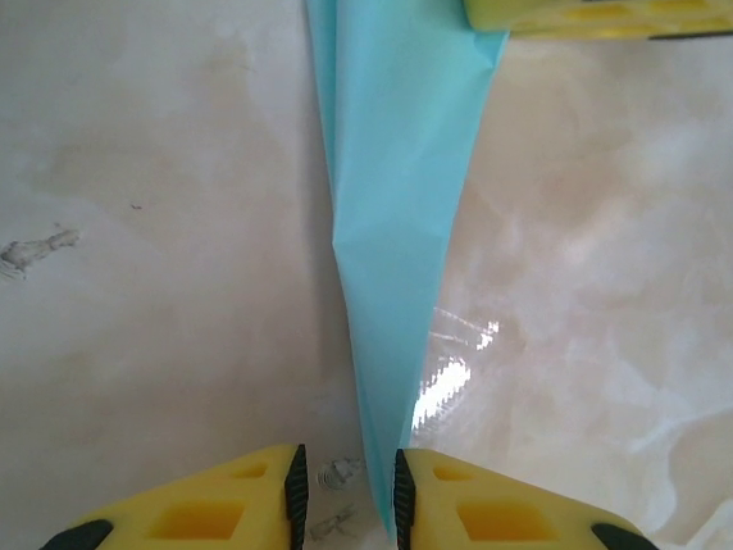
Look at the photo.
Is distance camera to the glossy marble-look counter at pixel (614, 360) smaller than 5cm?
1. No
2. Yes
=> 1. No
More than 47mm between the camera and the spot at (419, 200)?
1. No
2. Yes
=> 2. Yes
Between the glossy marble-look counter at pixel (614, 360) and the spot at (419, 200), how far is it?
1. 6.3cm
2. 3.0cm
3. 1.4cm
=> 1. 6.3cm
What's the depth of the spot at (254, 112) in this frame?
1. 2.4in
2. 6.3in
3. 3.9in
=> 3. 3.9in
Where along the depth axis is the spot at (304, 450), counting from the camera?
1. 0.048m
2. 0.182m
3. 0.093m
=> 3. 0.093m
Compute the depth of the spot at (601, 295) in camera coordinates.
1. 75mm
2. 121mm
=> 2. 121mm
